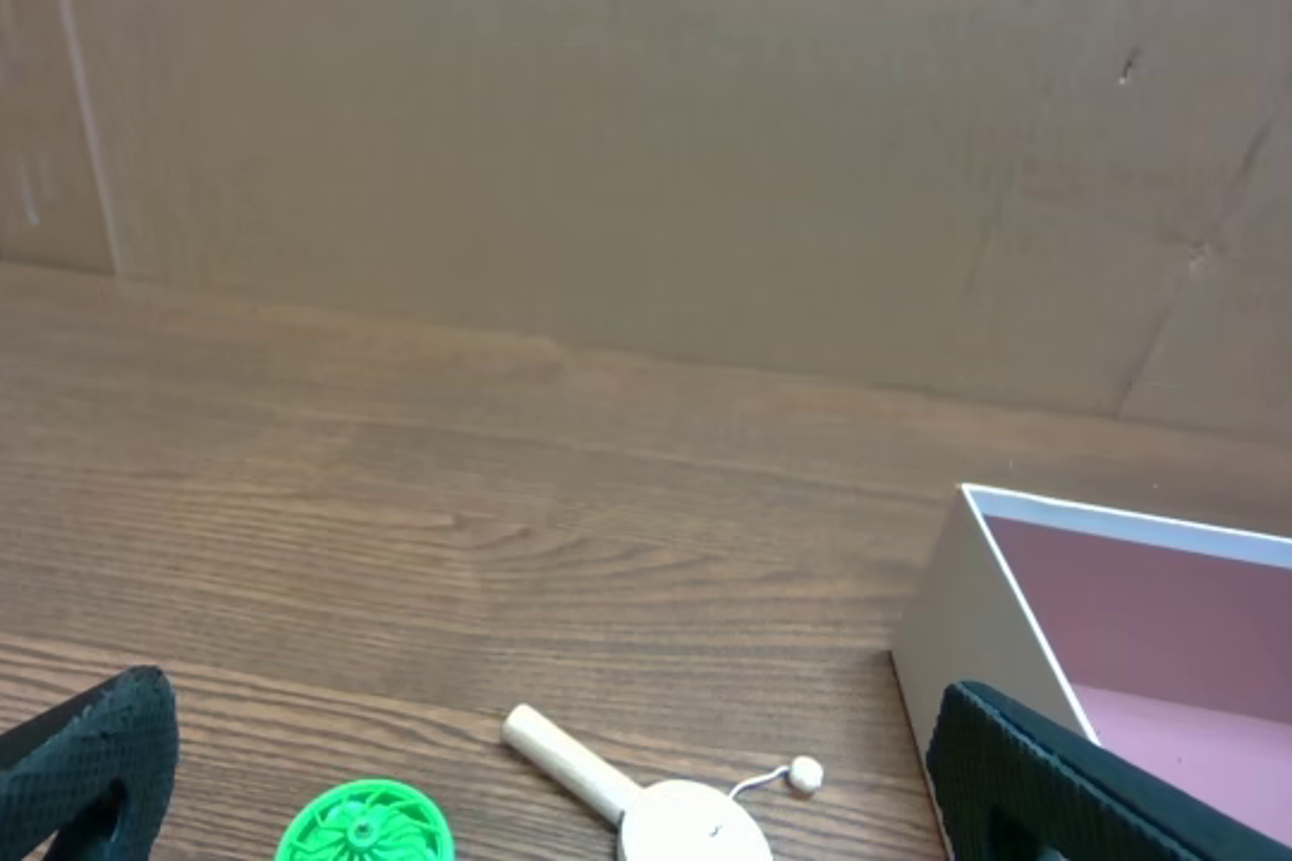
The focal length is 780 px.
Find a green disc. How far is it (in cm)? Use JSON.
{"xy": [374, 821], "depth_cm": 23.3}
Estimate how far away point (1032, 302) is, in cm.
56.7
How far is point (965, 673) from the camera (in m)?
0.280
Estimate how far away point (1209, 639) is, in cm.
32.4
